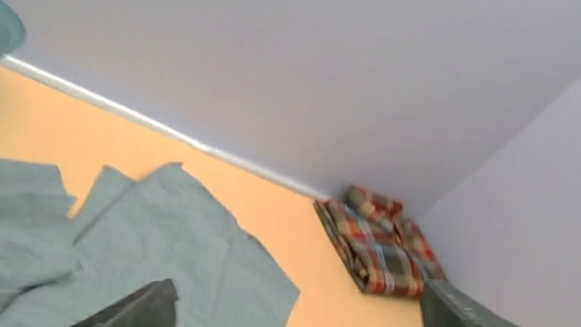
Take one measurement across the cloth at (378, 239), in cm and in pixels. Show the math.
Actual size: about 24.2 cm
Edges: (349, 189), (411, 296)
Size in pixels = sqrt((411 - 349)^2 + (296 - 189)^2) = 124 px
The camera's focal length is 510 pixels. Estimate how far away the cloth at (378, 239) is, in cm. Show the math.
Depth = focal length * actual size / size in pixels = 510 * 24.2 / 124 = 99.5 cm
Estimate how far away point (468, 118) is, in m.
0.972
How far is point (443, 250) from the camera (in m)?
1.109
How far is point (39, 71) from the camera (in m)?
0.664
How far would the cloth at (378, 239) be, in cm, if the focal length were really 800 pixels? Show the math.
Depth = focal length * actual size / size in pixels = 800 * 24.2 / 124 = 156.1 cm
